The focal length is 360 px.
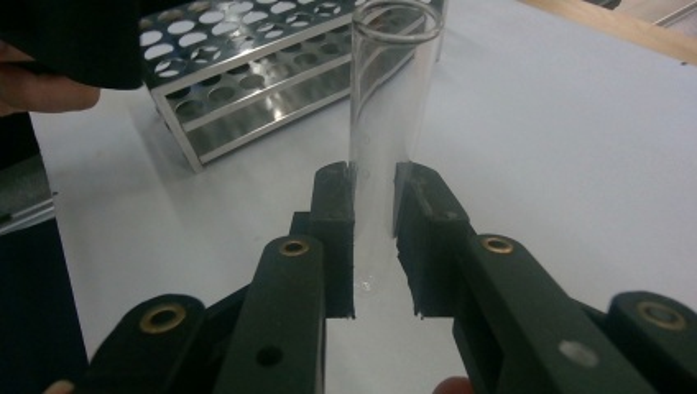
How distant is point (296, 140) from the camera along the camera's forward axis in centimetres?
27.9

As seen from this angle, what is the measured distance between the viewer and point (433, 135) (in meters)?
0.275

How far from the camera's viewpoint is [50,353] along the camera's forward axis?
196 mm

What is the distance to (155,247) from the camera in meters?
0.224

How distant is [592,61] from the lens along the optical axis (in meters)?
0.326

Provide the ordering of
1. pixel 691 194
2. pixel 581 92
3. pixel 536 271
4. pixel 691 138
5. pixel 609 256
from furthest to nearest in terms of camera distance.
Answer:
pixel 581 92
pixel 691 138
pixel 691 194
pixel 609 256
pixel 536 271

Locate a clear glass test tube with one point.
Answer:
(387, 123)

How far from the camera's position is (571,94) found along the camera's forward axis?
29.8cm

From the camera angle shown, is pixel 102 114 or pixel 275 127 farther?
pixel 102 114

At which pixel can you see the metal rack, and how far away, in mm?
[247, 74], 259 mm

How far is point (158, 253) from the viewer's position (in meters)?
0.221

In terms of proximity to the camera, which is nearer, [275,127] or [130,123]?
[275,127]

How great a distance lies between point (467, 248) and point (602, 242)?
18.6 centimetres

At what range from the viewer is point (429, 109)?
11.60 inches

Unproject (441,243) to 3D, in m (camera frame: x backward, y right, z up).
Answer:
(-0.075, 0.020, -0.010)

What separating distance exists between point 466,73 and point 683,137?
16.7 centimetres

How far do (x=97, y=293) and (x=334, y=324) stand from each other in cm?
14.1

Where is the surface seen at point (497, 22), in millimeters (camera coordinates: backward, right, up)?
(-380, 160, 187)

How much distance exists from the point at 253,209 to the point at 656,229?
0.250 meters
